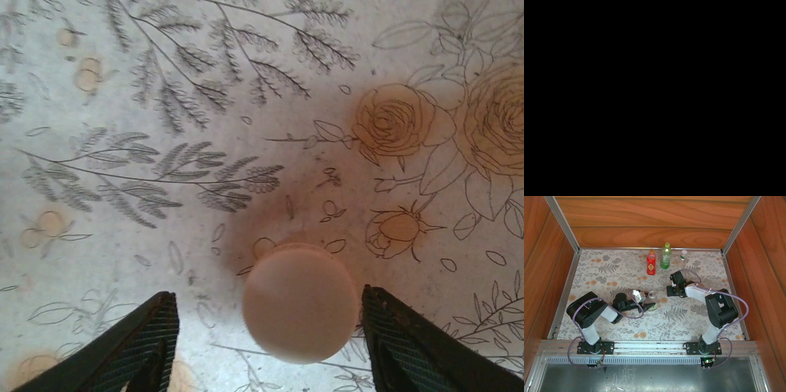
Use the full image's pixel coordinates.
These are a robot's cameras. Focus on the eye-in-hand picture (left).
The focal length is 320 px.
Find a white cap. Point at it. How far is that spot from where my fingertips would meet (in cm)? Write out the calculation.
Where the fingertips would meet: at (269, 305), depth ≈ 9.6 cm
White cap: at (302, 305), depth ≈ 10.5 cm
Forward = object depth − fingertip depth = 10.5 − 9.6 = 0.9 cm
Right of the fingertips ≈ 1.1 cm
Down from the fingertips ≈ 0.3 cm
Straight-line distance = √(forward² + right² + down²) = √(0.9² + 1.1² + 0.3²) = 1.5 cm
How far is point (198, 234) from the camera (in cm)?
12.2
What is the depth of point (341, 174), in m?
0.12
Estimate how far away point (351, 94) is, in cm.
11.5
